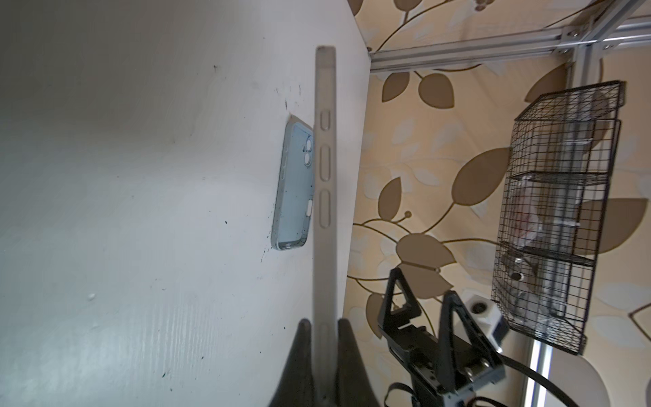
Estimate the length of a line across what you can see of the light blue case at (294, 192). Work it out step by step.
Real span ≈ 15.8 cm
Opposite edges: (287, 248), (304, 123)
Span in pixels = √((304 − 287)² + (248 − 123)²) = 126 px
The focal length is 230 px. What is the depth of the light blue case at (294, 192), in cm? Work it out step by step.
Depth = focal length × real span ÷ span in pixels = 230 × 15.8 ÷ 126 = 28.8 cm
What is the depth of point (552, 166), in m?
0.433
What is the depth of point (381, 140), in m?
0.609
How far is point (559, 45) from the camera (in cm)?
44.0
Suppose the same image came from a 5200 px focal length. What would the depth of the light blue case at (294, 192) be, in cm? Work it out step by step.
Depth = focal length × real span ÷ span in pixels = 5200 × 15.8 ÷ 126 = 652.1 cm
